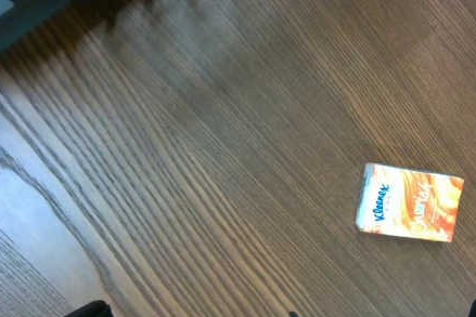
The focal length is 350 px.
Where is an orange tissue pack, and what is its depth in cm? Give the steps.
Location: (410, 199)
Edges: (362, 196), (457, 211)
Size in pixels = sqrt((457 - 362)^2 + (211 - 196)^2) = 96 px
Real size: about 7.3 cm
Depth = focal length * real size / size in pixels = 350 * 7.3 / 96 = 26.6 cm
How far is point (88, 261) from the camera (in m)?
0.275
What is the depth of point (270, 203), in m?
0.284
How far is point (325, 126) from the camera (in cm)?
28.5
